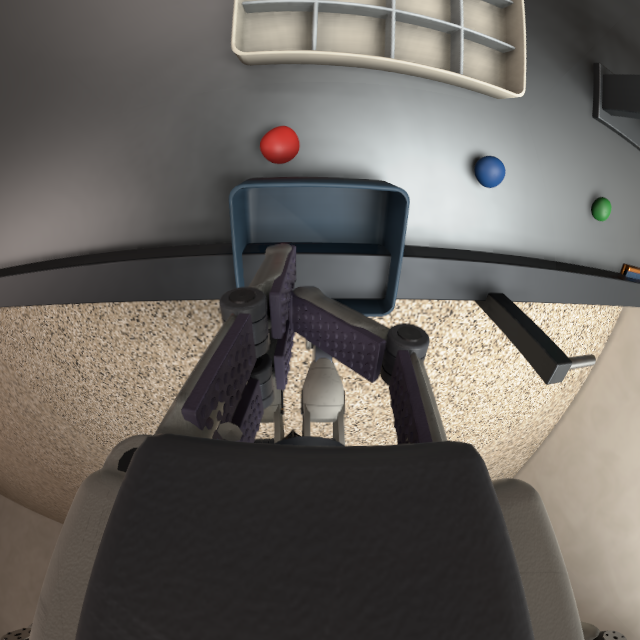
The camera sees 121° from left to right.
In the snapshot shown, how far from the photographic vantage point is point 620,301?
26.8cm

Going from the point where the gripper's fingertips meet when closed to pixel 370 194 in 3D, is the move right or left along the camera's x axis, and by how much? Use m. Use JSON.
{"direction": "right", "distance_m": 0.042}

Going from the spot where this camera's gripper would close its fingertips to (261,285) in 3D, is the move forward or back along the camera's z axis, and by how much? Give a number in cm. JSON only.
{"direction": "back", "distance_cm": 3.3}

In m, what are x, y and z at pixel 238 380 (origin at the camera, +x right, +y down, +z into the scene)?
(-0.021, 0.016, 0.077)

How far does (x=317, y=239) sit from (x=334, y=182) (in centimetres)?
6.6

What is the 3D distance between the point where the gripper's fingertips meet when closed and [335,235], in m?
0.128

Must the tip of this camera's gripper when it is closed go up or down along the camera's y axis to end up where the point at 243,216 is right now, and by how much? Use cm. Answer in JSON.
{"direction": "up", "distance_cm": 7.4}

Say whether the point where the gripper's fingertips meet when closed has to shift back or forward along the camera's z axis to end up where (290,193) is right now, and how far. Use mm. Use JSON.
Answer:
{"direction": "forward", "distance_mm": 89}

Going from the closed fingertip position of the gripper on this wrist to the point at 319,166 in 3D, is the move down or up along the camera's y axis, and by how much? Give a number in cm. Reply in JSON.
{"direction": "up", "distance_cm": 11.3}

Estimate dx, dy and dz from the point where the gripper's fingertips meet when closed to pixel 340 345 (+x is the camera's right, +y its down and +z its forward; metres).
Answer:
(0.010, 0.015, -0.023)

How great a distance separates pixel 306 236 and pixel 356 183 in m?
0.071

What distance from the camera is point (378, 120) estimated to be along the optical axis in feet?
0.642

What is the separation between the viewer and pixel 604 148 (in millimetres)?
192

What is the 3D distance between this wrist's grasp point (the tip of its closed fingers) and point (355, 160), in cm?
14.6

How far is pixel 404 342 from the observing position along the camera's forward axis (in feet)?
0.314

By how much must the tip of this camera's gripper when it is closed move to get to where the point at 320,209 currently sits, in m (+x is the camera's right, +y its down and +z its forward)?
(0.003, -0.082, 0.098)

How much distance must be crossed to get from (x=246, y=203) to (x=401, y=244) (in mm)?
123

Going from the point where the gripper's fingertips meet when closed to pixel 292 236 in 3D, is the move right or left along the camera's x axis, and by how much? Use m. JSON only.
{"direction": "left", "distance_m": 0.020}

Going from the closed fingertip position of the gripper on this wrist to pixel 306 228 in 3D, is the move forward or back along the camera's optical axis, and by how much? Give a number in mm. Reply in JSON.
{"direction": "forward", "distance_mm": 105}

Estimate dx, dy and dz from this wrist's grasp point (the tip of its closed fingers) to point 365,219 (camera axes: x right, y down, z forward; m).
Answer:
(0.039, -0.076, 0.104)
